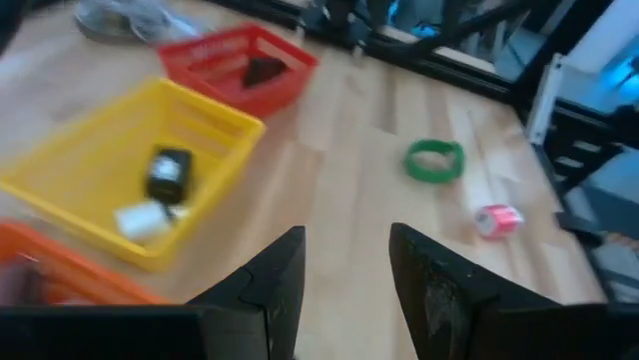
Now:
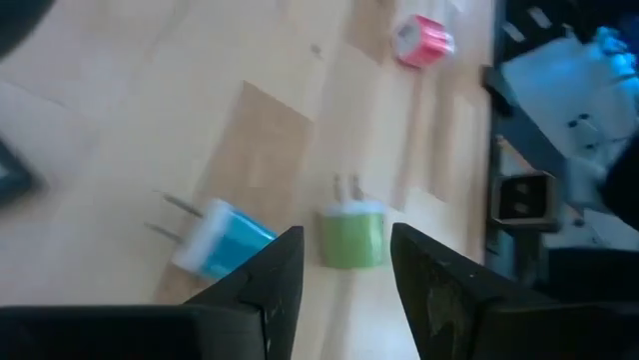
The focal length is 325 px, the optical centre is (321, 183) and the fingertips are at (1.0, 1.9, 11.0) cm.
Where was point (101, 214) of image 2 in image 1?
out of view
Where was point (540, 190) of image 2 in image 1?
out of view
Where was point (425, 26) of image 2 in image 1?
[494, 210]
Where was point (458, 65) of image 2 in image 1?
[532, 221]
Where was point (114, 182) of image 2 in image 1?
out of view
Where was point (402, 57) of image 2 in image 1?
[488, 234]
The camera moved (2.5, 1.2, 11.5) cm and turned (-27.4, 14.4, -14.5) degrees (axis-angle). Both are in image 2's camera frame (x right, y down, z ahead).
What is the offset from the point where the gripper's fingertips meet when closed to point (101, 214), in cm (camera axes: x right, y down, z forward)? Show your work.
Match in image 1: out of view, so can't triangulate
Depth ~ 12.6 cm
Right of the camera ~ -8.7 cm
Down from the camera ~ 1.2 cm
From the fingertips = (right, down, depth) - fingertips = (-8.7, 1.2, 12.6) - (1.0, 1.9, 11.0) = (-9.7, -0.7, 1.6) cm
Between the fingers? no
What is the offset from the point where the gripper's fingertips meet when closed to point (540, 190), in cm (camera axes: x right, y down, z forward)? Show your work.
Match in image 1: out of view, so can't triangulate
Depth ~ 25.5 cm
Right of the camera ~ 17.4 cm
Down from the camera ~ 0.6 cm
From the fingertips = (right, down, depth) - fingertips = (17.4, 0.6, 25.5) - (1.0, 1.9, 11.0) = (16.4, -1.3, 14.5) cm
Between the fingers? no
